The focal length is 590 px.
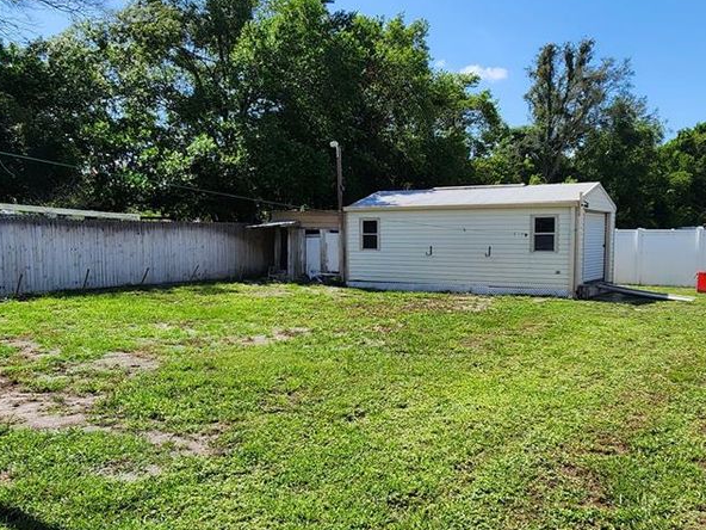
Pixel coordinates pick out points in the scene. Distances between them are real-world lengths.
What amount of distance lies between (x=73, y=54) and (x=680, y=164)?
33213 mm

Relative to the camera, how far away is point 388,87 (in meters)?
23.6

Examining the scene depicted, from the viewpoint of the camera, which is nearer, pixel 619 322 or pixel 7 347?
pixel 7 347

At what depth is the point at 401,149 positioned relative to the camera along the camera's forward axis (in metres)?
23.3

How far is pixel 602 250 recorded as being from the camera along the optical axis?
1461 cm

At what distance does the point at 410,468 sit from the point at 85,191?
740 inches

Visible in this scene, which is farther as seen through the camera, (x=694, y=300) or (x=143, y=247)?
(x=143, y=247)

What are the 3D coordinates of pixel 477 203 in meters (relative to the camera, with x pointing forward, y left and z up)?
(13.75, -2.92, 1.42)

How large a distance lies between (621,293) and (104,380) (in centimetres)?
1146

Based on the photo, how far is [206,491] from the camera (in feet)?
10.7

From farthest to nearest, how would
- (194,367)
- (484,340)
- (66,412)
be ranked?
(484,340), (194,367), (66,412)

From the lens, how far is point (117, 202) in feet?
66.3

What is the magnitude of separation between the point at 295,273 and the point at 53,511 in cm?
1526

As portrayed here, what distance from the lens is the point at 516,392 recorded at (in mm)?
5151

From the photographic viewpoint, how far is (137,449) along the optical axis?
392 cm

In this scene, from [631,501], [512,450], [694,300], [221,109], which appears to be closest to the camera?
[631,501]

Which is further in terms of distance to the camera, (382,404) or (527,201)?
(527,201)

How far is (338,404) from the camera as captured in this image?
4.86 m

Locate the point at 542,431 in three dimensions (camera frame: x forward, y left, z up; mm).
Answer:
(4142, -1369, -1202)

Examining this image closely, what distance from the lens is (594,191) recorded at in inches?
531

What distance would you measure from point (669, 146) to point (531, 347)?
39152mm

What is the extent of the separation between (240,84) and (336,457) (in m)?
19.7

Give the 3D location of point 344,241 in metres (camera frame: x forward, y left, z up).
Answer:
(16.52, 0.21, 0.62)
